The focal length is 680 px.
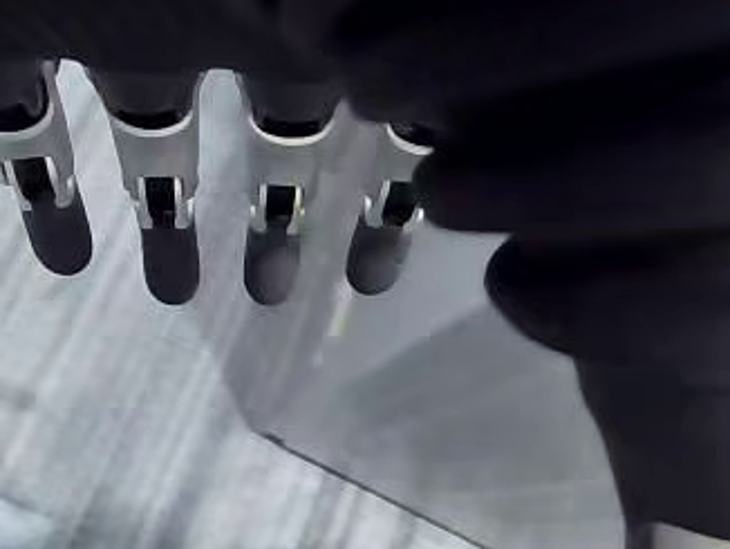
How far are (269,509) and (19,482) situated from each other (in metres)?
0.20

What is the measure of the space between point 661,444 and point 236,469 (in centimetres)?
50.6

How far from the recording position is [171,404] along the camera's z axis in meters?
0.54

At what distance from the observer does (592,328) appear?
0.206 ft

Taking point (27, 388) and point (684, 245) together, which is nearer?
point (684, 245)

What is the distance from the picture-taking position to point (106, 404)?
1.700 feet

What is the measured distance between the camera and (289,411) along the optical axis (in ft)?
1.86

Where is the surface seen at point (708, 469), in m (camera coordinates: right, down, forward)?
(0.033, 0.019, 0.066)

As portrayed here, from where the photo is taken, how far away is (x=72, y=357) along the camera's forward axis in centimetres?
52.3

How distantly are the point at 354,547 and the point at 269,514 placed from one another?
0.260 ft

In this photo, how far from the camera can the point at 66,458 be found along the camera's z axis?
0.49 m

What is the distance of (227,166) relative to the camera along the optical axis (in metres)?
0.63

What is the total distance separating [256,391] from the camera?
1.854 feet

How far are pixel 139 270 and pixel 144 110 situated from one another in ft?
1.57

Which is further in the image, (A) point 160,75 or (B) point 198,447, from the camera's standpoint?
(B) point 198,447

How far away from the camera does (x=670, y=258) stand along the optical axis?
0.06 metres

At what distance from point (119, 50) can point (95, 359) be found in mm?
505

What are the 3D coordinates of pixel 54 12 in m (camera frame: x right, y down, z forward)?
(-0.030, -0.024, 0.067)

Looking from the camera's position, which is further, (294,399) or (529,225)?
(294,399)

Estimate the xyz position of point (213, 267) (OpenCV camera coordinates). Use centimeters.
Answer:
(-13.3, -0.6, 59.2)

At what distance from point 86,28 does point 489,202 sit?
42 mm
